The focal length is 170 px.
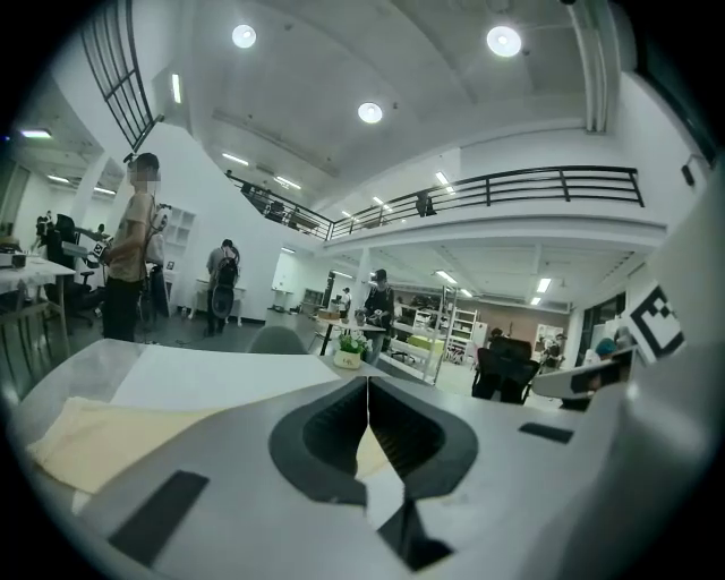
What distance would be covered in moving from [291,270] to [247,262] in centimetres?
282.4

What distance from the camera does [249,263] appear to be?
3234 mm

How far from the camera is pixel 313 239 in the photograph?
5694 millimetres

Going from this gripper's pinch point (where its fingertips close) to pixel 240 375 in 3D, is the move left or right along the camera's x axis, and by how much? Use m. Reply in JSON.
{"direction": "left", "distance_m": 0.418}

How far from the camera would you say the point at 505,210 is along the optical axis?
188.0 centimetres

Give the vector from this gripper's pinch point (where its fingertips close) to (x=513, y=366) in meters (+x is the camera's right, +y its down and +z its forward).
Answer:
(1.157, 0.537, 0.921)

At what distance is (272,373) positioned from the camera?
0.543 m

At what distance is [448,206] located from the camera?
3.151 m

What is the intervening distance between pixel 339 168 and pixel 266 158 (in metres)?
3.164

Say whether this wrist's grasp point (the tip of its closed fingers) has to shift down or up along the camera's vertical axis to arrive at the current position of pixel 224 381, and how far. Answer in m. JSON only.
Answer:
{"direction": "down", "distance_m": 0.217}

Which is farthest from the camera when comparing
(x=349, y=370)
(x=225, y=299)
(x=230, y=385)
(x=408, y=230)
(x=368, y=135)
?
(x=368, y=135)

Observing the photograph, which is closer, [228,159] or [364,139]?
[364,139]

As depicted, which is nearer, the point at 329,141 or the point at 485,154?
the point at 485,154

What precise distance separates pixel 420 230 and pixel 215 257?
358.0cm

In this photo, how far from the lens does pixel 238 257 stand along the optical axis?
3044 mm

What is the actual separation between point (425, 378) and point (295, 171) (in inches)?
339.39

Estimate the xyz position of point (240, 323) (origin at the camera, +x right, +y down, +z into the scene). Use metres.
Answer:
(-2.481, 0.633, 2.934)

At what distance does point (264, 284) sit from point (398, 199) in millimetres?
3742

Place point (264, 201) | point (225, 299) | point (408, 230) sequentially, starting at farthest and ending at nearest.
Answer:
1. point (264, 201)
2. point (408, 230)
3. point (225, 299)

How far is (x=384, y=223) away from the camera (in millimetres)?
4558

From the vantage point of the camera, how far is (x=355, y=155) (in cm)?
499.6

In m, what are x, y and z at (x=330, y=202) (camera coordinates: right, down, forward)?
(-1.548, -3.929, 6.917)

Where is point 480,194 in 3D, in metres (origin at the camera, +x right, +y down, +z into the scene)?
(1.980, -1.677, 2.378)

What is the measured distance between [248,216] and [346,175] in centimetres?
461.3

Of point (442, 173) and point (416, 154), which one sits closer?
point (416, 154)

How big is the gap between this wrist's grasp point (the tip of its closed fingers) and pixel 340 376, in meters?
0.648

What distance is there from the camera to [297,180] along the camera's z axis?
6840 mm
